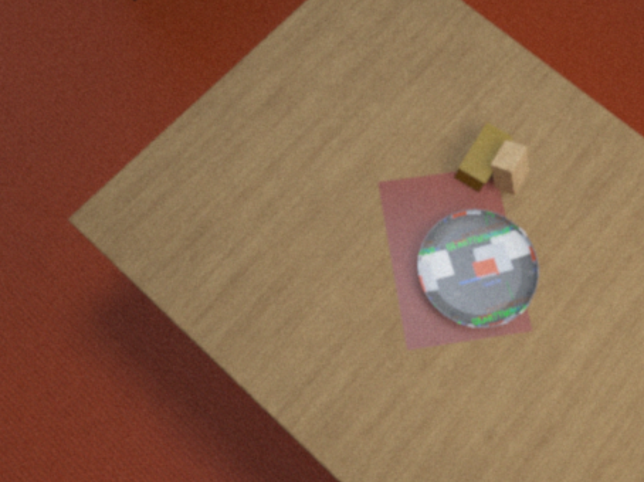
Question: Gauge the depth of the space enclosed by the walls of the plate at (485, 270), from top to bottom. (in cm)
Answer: 2

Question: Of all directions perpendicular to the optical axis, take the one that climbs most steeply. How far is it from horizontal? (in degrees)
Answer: 15

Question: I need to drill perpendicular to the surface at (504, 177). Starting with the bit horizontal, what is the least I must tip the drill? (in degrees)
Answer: 1

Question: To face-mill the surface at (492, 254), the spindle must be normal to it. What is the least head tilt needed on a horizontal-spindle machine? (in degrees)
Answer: 90

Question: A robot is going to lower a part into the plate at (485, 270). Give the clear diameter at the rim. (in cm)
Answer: 21

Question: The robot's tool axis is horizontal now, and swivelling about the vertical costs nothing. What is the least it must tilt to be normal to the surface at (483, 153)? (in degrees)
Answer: 90

